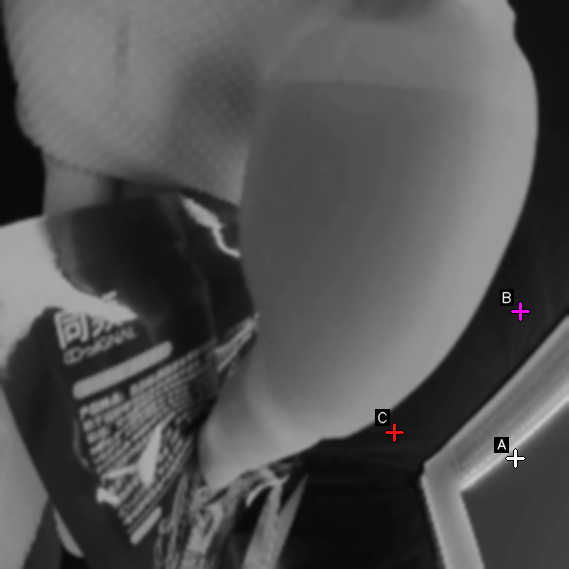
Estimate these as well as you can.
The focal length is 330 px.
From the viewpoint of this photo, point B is 102.9 centimeters away.
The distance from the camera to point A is 111.0 centimeters.
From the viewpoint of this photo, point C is 129.0 centimeters away.
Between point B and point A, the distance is 55.7 centimeters.
